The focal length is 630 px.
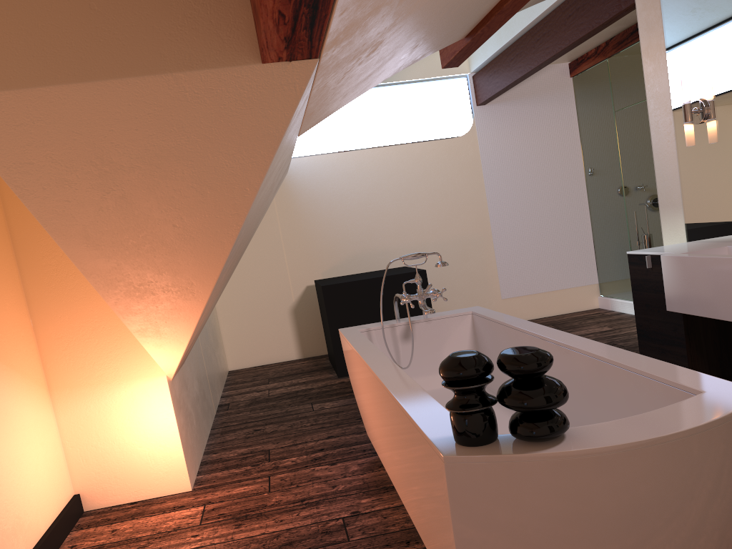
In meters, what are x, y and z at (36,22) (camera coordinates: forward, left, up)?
(1.32, 0.69, 0.58)

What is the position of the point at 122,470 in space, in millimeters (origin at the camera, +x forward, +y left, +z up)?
(3128, 1202, -840)

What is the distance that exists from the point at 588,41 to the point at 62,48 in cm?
537

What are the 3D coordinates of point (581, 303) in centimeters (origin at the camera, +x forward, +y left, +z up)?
(662, -225, -4)

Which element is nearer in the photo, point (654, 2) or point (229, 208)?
point (229, 208)

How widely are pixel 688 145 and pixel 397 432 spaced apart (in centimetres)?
227

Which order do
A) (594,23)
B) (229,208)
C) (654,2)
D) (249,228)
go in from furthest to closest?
(594,23) → (654,2) → (249,228) → (229,208)

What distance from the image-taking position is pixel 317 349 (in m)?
6.25

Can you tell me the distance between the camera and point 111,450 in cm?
310

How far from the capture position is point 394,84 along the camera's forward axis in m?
6.17

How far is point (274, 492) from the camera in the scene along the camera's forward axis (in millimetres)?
3021

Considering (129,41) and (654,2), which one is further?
(654,2)

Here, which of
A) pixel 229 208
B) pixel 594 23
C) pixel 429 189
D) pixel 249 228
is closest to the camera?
pixel 229 208

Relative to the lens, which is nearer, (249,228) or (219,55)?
(219,55)

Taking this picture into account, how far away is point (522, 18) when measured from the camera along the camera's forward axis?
4.95 m

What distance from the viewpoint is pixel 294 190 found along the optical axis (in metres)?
6.06

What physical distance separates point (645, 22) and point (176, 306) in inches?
117

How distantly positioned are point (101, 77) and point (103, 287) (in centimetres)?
98

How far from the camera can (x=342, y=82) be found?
6.62 feet

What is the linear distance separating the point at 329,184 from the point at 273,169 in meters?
4.22

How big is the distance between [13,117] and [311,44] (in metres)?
0.68

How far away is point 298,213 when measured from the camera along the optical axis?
609 centimetres

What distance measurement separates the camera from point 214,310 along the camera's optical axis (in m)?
5.93
